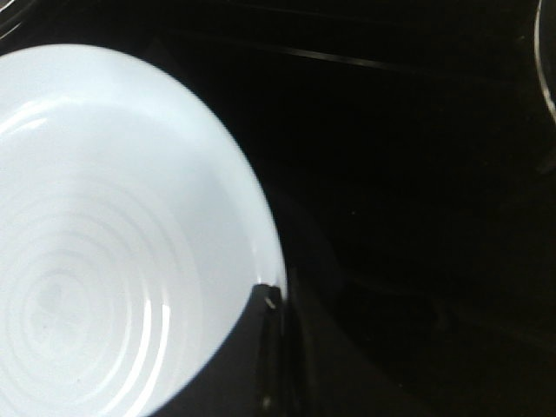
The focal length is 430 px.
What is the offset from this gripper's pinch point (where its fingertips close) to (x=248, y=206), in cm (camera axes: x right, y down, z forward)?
(-1.1, -3.0, 0.7)

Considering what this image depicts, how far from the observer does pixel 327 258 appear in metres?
0.176

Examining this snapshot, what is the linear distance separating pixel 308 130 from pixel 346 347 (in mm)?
124

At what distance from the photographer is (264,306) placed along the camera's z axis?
9.8cm

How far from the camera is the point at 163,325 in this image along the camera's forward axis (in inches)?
5.13

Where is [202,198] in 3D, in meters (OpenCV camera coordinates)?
(-0.022, 0.000, 0.131)

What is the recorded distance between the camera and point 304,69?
0.197 m

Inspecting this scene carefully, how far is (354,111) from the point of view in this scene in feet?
0.614

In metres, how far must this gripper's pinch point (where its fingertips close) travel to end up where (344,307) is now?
0.060

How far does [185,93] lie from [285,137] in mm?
68

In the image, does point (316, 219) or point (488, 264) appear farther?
point (316, 219)

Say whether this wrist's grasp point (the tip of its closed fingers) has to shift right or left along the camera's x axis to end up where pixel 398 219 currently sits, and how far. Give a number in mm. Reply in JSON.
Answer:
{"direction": "right", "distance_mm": 47}

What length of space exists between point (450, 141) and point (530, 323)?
74 millimetres

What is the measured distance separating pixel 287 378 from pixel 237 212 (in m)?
0.047

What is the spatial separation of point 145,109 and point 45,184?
0.042m

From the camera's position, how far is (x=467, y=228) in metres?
0.165

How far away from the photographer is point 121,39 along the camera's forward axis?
0.233 meters

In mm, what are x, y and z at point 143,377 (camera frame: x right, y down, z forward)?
(-39, 53, 128)

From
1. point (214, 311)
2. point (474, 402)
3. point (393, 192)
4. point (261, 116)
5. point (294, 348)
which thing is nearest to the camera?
point (294, 348)

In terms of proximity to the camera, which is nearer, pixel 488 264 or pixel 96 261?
pixel 96 261

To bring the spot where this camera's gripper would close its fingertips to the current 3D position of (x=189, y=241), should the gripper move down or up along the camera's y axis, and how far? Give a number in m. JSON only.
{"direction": "up", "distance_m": 0.019}

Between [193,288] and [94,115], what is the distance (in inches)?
2.56

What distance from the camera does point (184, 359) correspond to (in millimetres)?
126

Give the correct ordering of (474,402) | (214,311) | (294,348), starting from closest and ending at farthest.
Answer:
(294,348) < (214,311) < (474,402)

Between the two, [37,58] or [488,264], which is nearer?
[37,58]

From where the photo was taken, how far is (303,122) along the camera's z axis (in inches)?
7.54

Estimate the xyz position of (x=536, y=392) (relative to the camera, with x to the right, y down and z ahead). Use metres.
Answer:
(0.089, 0.066, 0.147)
